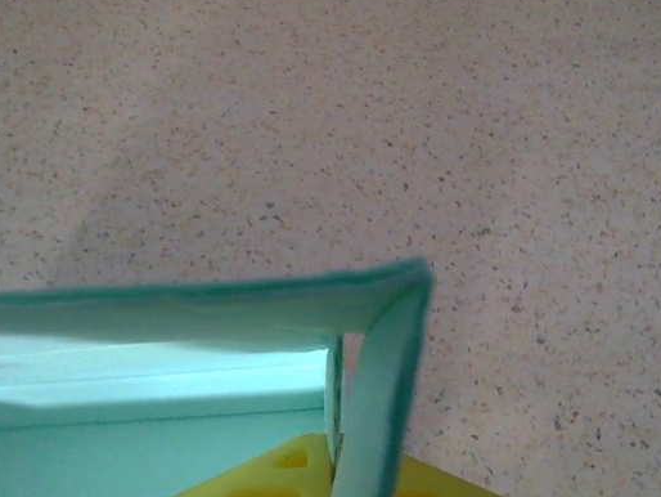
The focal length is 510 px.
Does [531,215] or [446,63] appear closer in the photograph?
[531,215]

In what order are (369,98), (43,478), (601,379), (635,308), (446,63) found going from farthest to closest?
(446,63)
(369,98)
(635,308)
(601,379)
(43,478)

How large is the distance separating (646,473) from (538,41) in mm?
275

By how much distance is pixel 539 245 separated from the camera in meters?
0.251

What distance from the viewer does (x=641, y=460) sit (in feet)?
0.632

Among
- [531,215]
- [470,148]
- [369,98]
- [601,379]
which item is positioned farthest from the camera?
[369,98]

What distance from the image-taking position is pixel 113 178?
0.885 ft

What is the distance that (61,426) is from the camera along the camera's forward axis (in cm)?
19.1

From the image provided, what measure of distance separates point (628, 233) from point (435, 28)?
0.189m

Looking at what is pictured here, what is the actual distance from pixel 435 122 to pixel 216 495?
0.873ft

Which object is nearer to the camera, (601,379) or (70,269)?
(601,379)

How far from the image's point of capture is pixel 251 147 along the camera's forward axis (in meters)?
0.284

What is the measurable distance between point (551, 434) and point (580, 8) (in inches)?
12.39

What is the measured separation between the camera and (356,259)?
24.3 centimetres

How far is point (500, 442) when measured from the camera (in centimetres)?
19.5

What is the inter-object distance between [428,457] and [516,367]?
5.6 centimetres

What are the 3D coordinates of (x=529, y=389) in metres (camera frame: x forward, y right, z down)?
(0.208, 0.083, 0.059)

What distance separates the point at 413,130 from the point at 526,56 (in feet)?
0.357

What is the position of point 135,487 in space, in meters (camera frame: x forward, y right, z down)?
(0.181, -0.073, 0.089)

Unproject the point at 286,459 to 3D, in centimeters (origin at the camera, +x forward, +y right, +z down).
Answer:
(8.0, -0.7, 3.4)

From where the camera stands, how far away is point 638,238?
0.254 m

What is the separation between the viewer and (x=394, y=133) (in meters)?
0.294

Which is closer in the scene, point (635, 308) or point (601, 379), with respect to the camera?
point (601, 379)
